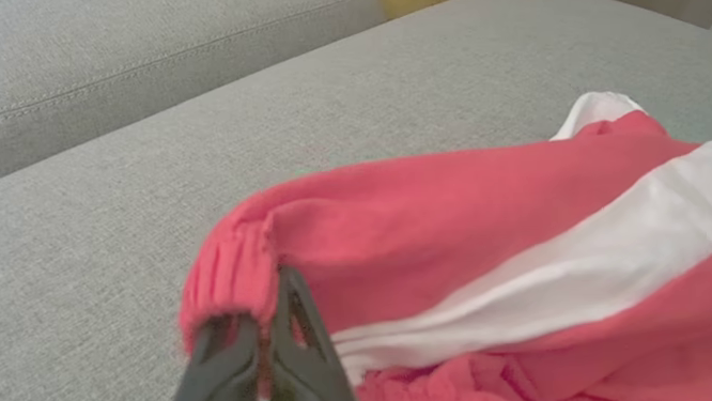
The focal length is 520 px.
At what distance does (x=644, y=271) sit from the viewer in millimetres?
159

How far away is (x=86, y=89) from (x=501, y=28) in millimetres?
355

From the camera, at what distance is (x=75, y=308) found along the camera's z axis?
0.623 ft

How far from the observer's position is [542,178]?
0.169 meters

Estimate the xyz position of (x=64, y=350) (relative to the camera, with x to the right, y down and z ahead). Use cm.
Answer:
(-10.7, 5.5, 17.5)

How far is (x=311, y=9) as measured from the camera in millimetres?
584

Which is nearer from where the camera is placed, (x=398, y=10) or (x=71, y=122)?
(x=71, y=122)

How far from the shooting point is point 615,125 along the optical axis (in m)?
0.281

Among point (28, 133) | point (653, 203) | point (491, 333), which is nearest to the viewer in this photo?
point (491, 333)

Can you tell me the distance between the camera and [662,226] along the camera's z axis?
18.2 cm

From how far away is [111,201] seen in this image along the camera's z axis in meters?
0.247

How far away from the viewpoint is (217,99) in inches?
14.09

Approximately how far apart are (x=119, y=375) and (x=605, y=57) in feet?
1.356

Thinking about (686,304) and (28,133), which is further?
(28,133)

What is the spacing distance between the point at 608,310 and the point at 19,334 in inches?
7.79

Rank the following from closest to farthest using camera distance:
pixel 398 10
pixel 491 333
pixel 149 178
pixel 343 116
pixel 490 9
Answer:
1. pixel 491 333
2. pixel 149 178
3. pixel 343 116
4. pixel 490 9
5. pixel 398 10

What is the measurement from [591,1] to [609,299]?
1.656 feet

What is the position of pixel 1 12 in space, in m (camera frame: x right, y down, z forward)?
(-0.327, -0.178, 0.445)

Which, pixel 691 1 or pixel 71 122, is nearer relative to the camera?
pixel 71 122

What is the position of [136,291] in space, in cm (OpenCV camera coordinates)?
(-8.9, 3.7, 19.9)

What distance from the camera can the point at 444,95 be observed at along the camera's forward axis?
1.169 ft

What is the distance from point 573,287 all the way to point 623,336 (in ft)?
0.064

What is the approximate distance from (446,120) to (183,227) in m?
0.173
